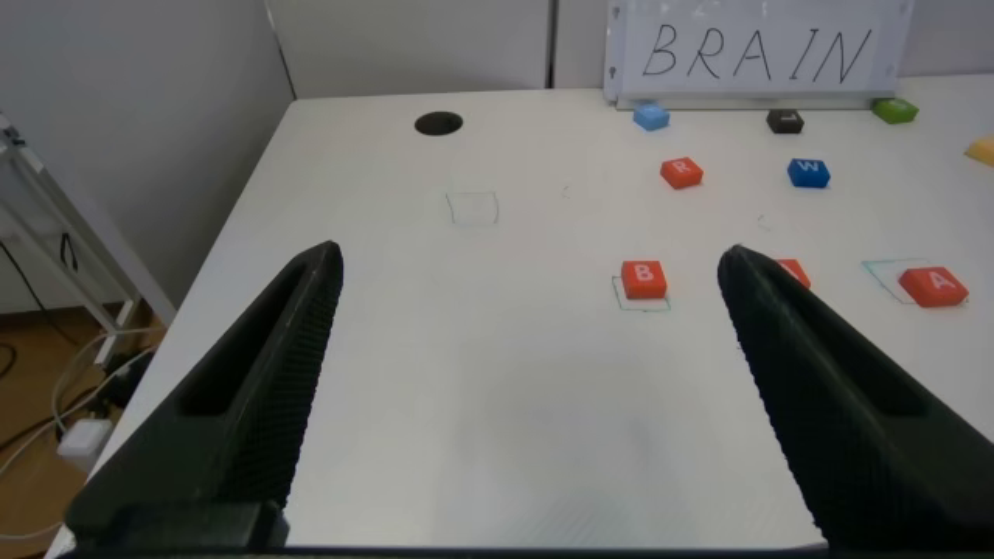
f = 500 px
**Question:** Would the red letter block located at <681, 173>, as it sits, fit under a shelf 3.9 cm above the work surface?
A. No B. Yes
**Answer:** B

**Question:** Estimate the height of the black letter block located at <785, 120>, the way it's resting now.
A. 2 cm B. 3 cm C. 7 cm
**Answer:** A

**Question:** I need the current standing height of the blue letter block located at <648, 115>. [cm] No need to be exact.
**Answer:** 2 cm.

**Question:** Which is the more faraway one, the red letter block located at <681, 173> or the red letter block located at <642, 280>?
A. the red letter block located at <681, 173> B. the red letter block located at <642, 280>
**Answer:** A

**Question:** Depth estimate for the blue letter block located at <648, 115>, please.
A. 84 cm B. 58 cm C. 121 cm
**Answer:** B

